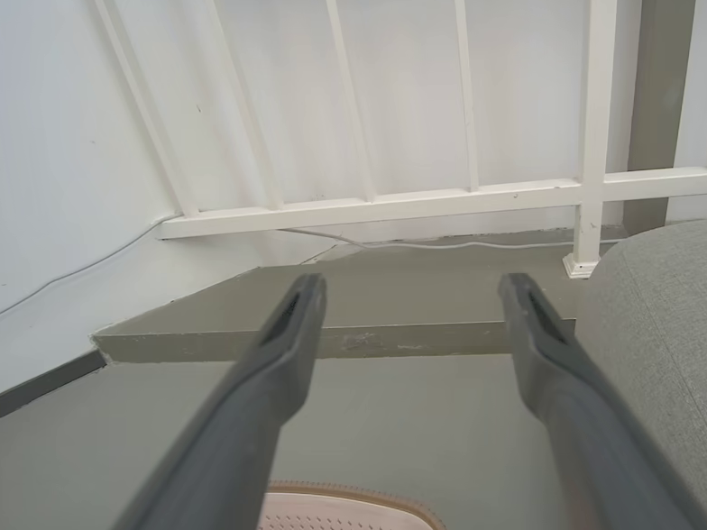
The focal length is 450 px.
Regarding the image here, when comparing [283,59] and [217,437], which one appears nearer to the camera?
[217,437]

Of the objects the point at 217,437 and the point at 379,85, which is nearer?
the point at 217,437

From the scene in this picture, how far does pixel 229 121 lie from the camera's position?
0.941 metres

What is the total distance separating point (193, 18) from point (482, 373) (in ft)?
2.743

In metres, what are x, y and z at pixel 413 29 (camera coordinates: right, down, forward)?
(0.122, -0.477, 0.864)

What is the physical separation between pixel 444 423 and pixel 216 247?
636 mm

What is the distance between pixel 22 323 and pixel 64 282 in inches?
4.08

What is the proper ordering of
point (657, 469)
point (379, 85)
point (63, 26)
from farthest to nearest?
point (379, 85)
point (63, 26)
point (657, 469)

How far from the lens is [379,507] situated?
0.445 meters

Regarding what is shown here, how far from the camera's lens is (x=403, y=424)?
678 mm

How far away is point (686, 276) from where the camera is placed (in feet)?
1.120

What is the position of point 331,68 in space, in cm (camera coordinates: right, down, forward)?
(-4.4, -41.7, 92.6)

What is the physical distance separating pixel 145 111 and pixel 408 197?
506 millimetres

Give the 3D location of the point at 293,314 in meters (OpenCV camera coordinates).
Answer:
(-0.012, 0.011, 0.096)

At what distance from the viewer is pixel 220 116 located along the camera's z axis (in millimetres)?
930

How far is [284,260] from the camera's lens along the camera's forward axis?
3.597 ft

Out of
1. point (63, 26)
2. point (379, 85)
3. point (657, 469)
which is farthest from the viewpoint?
point (379, 85)

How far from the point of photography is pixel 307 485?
0.471 meters

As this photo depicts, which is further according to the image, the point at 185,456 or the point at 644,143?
the point at 644,143

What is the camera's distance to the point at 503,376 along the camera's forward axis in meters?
0.708

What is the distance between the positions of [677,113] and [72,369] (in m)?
1.304

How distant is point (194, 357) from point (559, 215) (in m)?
0.824

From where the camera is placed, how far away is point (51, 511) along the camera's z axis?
2.285 feet
